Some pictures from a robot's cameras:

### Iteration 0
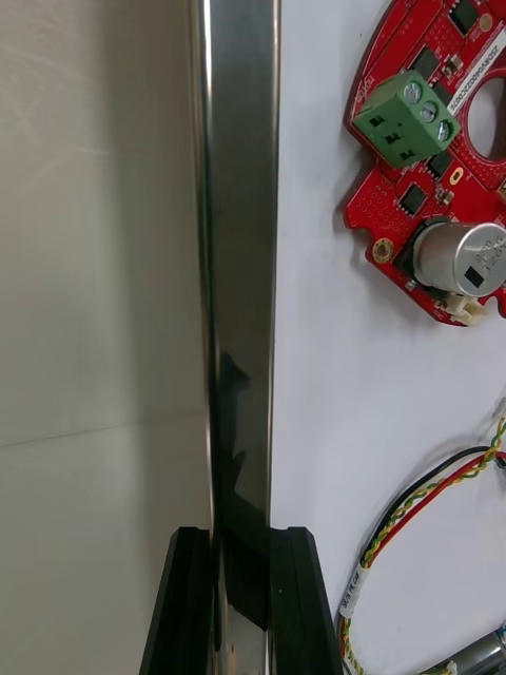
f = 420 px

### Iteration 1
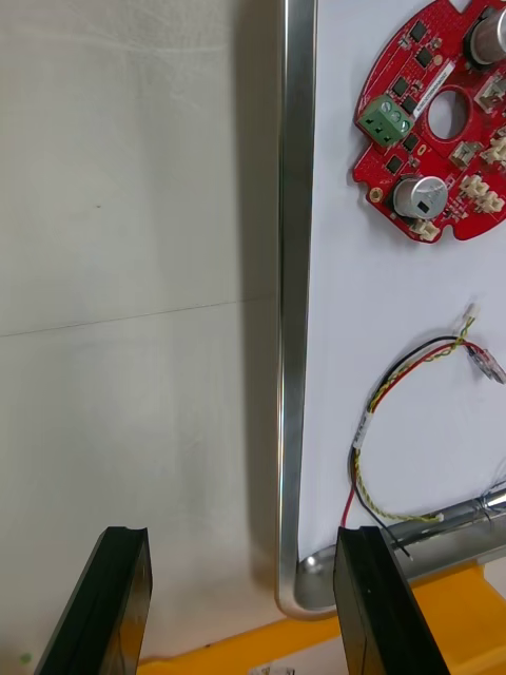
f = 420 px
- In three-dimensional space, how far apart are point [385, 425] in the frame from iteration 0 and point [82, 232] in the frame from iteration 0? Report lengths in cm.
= 12.5
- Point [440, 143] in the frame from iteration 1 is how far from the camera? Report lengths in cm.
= 17.2
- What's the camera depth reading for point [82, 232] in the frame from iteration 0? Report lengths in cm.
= 9.9
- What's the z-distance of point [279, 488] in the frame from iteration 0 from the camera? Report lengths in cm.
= 15.2
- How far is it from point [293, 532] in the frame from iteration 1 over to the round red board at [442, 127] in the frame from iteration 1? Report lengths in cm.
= 20.9
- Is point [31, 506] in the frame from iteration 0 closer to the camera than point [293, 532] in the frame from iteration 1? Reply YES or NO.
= YES
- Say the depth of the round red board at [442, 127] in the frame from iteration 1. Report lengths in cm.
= 17.5
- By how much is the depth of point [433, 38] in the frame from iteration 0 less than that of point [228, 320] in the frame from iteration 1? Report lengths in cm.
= 7.6
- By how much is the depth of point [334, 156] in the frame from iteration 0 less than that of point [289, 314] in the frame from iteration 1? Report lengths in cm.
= 5.7
